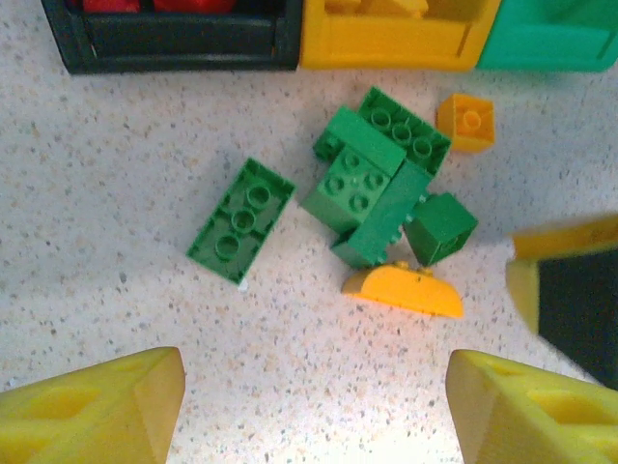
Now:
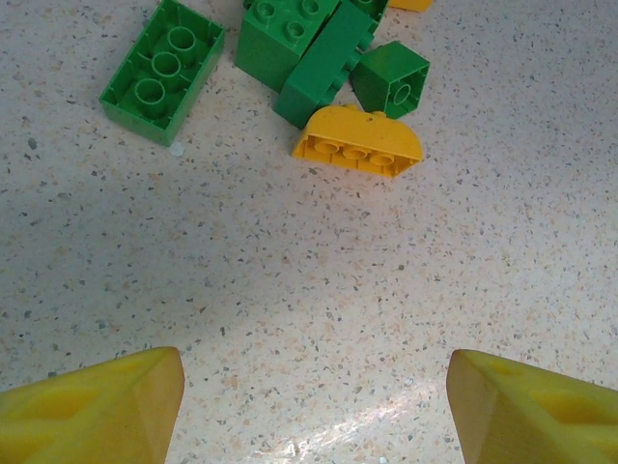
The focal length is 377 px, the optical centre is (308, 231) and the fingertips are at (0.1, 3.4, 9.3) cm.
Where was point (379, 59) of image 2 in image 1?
[431, 214]
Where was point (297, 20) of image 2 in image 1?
[364, 192]
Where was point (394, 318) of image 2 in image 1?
[421, 453]
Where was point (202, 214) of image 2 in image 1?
[259, 347]
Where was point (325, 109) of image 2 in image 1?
[380, 270]
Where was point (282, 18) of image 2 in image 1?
[350, 190]
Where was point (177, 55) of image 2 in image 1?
[253, 211]
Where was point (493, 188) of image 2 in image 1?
[526, 327]
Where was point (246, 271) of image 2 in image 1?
[292, 401]
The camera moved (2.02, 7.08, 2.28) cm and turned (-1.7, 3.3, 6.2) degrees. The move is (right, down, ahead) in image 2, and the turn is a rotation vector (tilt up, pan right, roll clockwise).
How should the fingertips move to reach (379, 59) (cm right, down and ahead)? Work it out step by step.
Same point in image 1: (431, 214)
Lens distortion: small
With the camera's turn undone = (431, 214) rotated by (1.7, -3.3, -6.2) degrees = (405, 191)
Parallax in y = 191 − 59 = 132 px
Pixels from centre = 191 − 231 = -40 px
Depth = (focal length × move down − pixels from centre × move ahead) ÷ parallax = (377 × 7.08 − (-40) × 2.28) ÷ 132 = (2669.16 − (-91.2)) ÷ 132 = 2760.36 ÷ 132 = 20.9 cm
Right of the camera = (x − centre x) × depth ÷ focal length = (379 − 308) × 20.9 ÷ 377 = 3.9 cm
Down from the camera = (y − centre y) × depth ÷ focal length = (59 − 231) × 20.9 ÷ 377 = -9.5 cm
Offset = (right, down, depth) − fingertips = (3.9, -9.5, 20.9) − (0.1, 3.4, 9.3) = (3.8, -12.9, 11.6) cm
Between the fingers? no
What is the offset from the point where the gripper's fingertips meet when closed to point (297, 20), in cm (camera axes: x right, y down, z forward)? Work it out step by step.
Same point in image 1: (364, 192)
Lens distortion: small
With the camera's turn undone = (364, 192) rotated by (1.7, -3.3, -6.2) degrees = (337, 176)
Parallax in y = 176 − 20 = 156 px
Pixels from centre = 176 − 231 = -55 px
Depth = (focal length × move down − pixels from centre × move ahead) ÷ parallax = (377 × 7.08 − (-55) × 2.28) ÷ 156 = (2669.16 − (-125.4)) ÷ 156 = 2794.56 ÷ 156 = 17.9 cm
Right of the camera = (x − centre x) × depth ÷ focal length = (297 − 308) × 17.9 ÷ 377 = -0.5 cm
Down from the camera = (y − centre y) × depth ÷ focal length = (20 − 231) × 17.9 ÷ 377 = -10.0 cm
Offset = (right, down, depth) − fingertips = (-0.5, -10.0, 17.9) − (0.1, 3.4, 9.3) = (-0.6, -13.4, 8.6) cm
Between the fingers? no
